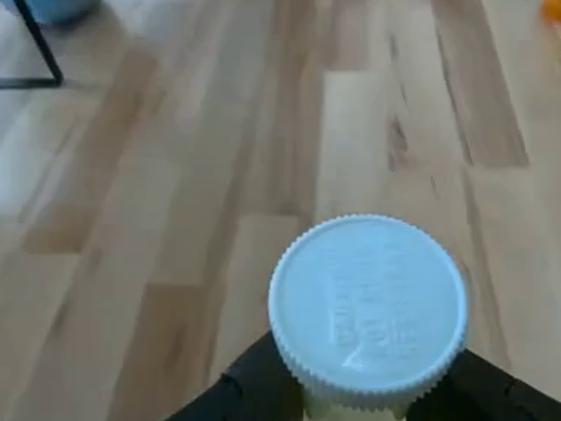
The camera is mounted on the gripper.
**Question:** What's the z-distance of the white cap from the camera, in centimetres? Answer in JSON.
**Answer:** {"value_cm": 6.9}

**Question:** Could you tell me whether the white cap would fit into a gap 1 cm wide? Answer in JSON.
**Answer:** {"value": false}

